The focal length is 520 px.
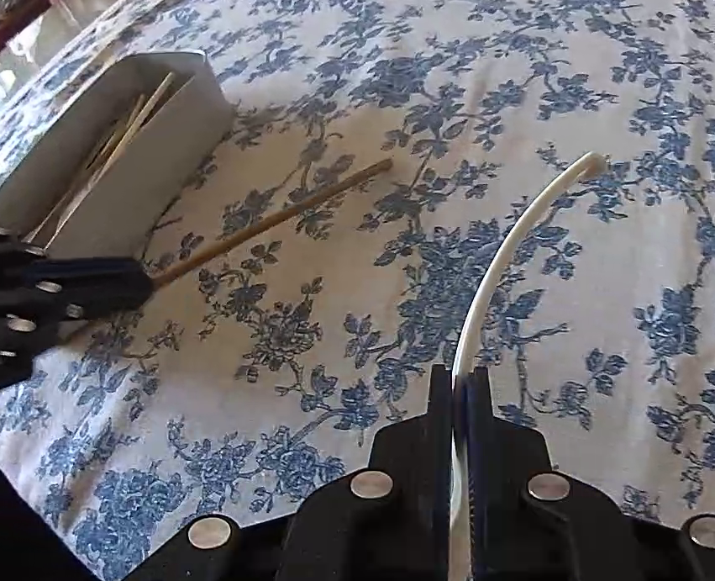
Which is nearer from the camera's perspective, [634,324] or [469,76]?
[634,324]

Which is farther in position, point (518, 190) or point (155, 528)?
point (518, 190)

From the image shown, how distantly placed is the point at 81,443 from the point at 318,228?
0.174m

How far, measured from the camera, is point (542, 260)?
0.227 meters

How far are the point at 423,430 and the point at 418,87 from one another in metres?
0.275

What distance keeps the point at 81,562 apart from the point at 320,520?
0.215 metres

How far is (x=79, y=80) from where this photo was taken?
49.8cm

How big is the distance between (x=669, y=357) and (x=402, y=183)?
0.535 ft

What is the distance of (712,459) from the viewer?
0.515 feet

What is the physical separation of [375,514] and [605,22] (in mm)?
381

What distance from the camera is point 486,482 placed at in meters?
0.083

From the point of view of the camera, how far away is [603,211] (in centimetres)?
23.2

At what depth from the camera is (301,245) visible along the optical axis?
0.270m

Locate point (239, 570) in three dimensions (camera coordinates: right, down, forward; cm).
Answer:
(-2.0, 4.4, 7.2)

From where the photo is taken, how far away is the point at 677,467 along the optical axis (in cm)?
16.0

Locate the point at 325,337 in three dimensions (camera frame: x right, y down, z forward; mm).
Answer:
(-15, 21, 235)

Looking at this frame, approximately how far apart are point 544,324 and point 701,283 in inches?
3.05

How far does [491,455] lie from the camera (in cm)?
8.9

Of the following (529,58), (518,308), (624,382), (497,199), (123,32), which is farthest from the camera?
(123,32)

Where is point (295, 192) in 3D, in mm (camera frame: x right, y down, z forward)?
(-36, -54, 289)

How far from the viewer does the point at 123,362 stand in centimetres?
25.9

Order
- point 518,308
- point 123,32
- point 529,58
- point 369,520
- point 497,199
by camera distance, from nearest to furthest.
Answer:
point 369,520 → point 518,308 → point 497,199 → point 529,58 → point 123,32

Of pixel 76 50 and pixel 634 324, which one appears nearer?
pixel 634 324
